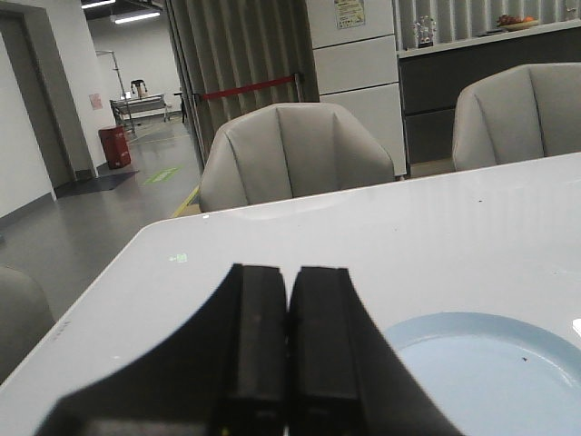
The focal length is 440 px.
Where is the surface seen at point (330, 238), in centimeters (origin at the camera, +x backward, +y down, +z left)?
(-68.7, 6.3, -6.1)

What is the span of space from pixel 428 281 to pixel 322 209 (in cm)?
32.9

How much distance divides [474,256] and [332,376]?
1.748ft

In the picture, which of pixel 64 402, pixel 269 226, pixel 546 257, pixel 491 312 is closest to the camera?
pixel 64 402

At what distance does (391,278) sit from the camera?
53.8cm

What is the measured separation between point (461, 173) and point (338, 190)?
0.349 metres

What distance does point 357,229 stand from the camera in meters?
0.705

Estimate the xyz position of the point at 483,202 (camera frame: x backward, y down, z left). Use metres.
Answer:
(-0.724, 0.007, -0.311)

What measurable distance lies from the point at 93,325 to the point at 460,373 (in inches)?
16.72

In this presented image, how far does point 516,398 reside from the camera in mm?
337

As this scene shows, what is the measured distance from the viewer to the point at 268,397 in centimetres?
7.2

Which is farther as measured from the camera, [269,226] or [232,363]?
[269,226]

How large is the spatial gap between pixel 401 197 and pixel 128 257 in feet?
1.613

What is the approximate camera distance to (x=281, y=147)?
1.204 m

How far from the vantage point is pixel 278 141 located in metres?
1.202

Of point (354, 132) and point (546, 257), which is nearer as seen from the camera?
point (546, 257)

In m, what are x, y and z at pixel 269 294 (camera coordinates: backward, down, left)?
(-0.101, 0.022, 0.005)

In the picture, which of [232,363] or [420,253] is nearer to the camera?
[232,363]

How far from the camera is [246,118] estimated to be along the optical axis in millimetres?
1210

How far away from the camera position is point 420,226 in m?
0.675

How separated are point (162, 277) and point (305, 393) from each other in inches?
24.33

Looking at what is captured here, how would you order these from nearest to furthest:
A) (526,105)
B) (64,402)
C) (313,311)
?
1. (64,402)
2. (313,311)
3. (526,105)

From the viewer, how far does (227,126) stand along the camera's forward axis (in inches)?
47.46
